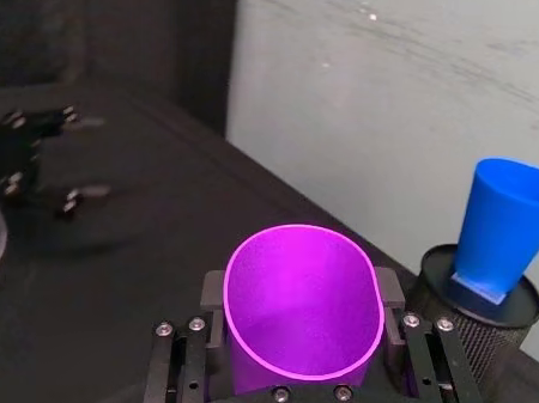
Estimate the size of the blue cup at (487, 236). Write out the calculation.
Real span ≈ 9.9 cm
Edge pixels: (458, 280), (535, 168)
Apparent span = √((535 − 458)² + (280 − 168)²) = 136 px
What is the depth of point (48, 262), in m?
0.425
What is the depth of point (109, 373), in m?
0.337
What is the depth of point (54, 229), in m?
0.468
